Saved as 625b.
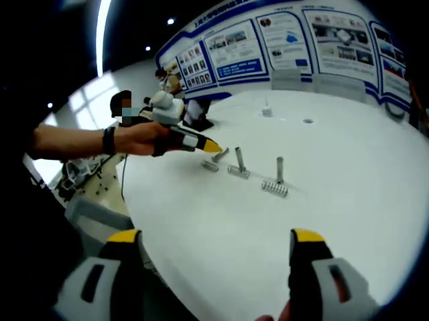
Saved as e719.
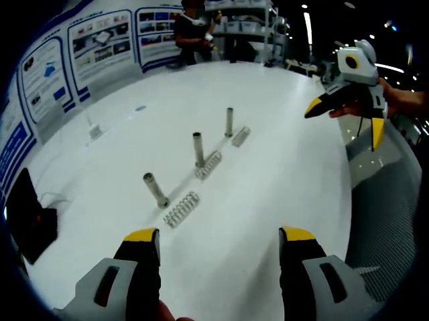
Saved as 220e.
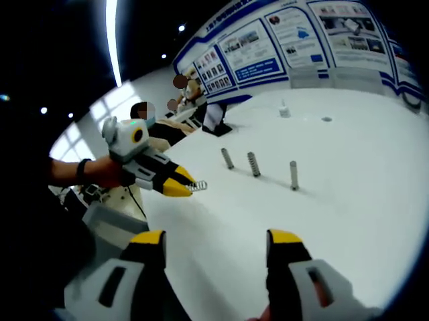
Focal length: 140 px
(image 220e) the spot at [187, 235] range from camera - 23.9 centimeters
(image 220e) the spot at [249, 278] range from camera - 13.6 centimeters
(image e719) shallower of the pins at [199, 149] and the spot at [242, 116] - the pins at [199, 149]
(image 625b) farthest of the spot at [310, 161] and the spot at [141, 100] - the spot at [141, 100]
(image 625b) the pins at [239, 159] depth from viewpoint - 29.5 centimeters
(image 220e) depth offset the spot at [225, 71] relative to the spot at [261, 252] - 236.8 centimeters
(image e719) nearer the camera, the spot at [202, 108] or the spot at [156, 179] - the spot at [156, 179]
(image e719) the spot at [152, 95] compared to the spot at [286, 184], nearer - the spot at [286, 184]
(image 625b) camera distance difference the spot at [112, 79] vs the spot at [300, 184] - 245.0 centimeters
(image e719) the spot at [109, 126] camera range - 32.9 centimeters
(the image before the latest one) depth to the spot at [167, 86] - 56.0 centimeters
